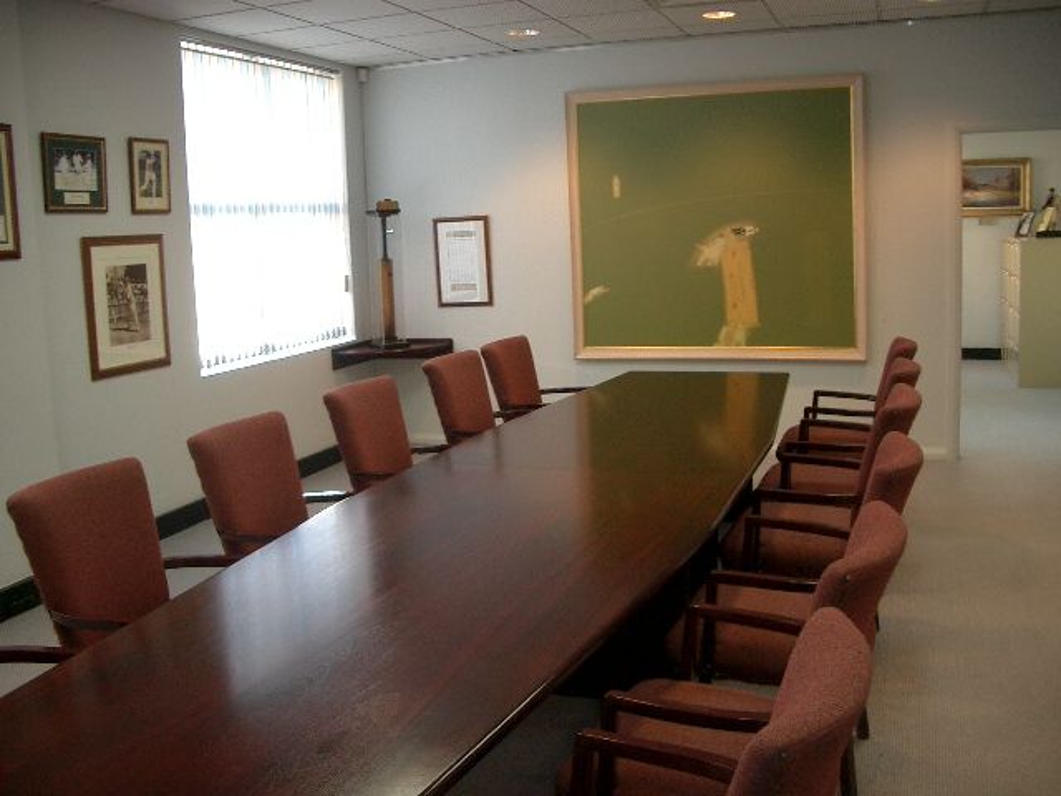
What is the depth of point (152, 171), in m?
5.395
